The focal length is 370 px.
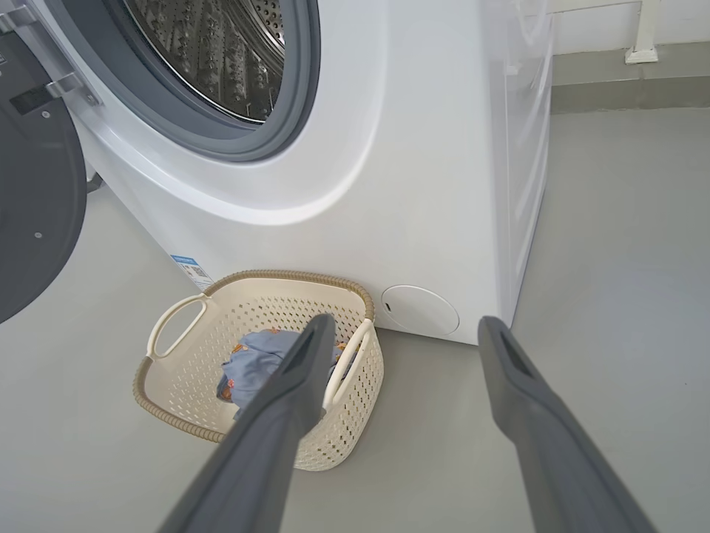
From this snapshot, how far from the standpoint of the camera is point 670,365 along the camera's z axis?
1.251 feet

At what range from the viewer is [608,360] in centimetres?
41.1

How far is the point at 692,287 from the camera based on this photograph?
43.7 centimetres

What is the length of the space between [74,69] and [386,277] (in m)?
0.439

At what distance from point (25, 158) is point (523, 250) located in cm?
61.3

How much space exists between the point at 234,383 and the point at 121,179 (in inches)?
13.09

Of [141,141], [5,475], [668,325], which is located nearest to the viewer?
[668,325]

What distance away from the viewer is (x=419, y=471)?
40.0 centimetres

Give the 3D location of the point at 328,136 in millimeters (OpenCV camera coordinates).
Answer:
(-25, -122, 349)

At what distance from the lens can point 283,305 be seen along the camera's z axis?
56.4 centimetres

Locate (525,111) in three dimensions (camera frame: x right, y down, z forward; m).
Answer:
(0.170, -0.155, 0.349)

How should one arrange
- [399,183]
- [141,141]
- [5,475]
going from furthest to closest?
[5,475] → [141,141] → [399,183]

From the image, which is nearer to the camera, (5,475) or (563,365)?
(563,365)

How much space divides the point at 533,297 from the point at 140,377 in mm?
523

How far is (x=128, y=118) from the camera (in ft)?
1.549

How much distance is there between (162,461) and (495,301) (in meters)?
0.490

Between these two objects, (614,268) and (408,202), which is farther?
(614,268)

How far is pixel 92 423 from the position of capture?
618mm

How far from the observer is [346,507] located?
40.0 centimetres

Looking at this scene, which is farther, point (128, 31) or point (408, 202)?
point (128, 31)

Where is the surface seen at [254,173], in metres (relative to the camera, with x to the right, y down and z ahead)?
(-0.116, -0.108, 0.440)

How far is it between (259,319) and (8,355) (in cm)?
67.0

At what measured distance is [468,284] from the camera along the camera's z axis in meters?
0.384
